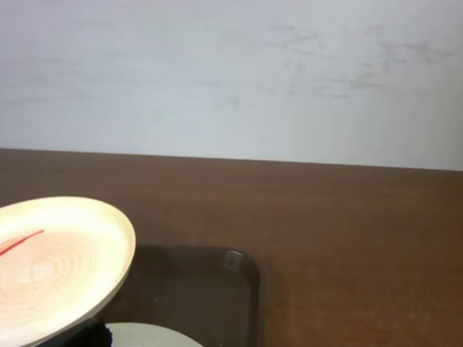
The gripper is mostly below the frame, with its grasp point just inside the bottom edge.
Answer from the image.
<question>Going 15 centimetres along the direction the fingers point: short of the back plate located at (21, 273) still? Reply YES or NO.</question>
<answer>YES.</answer>
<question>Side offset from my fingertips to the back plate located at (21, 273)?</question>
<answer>244 millimetres to the left.</answer>
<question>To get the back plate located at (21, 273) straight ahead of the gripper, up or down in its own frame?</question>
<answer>Down.</answer>
